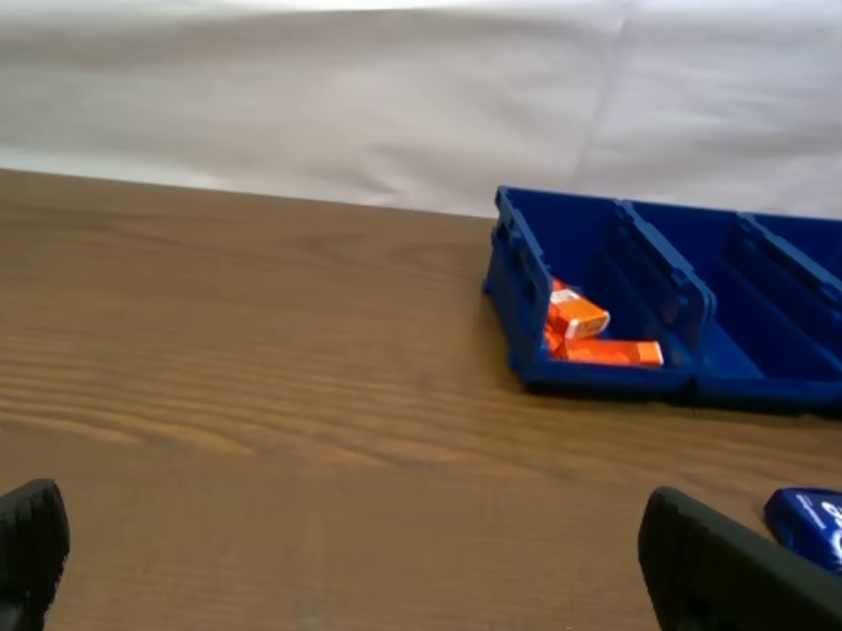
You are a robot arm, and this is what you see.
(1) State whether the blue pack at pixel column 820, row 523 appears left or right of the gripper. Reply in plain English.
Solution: Looks like right.
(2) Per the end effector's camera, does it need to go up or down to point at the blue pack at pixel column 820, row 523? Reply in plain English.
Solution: Go down.
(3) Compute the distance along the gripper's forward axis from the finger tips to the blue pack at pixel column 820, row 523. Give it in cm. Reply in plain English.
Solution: 15 cm forward.
